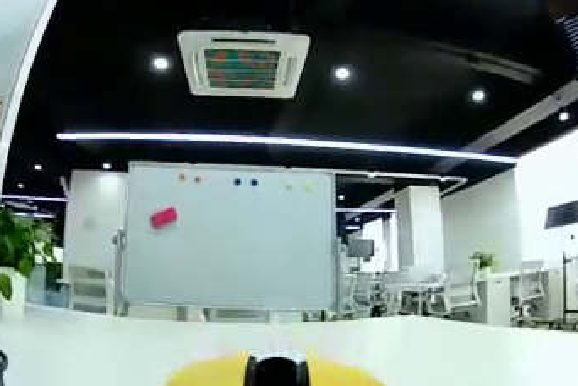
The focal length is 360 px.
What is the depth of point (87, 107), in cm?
397.6
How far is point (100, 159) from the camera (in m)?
5.262
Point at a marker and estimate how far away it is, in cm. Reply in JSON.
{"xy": [278, 373], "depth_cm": 10.5}
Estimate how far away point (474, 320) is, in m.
3.554
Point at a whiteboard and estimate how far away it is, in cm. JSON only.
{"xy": [249, 241], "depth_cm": 142.4}
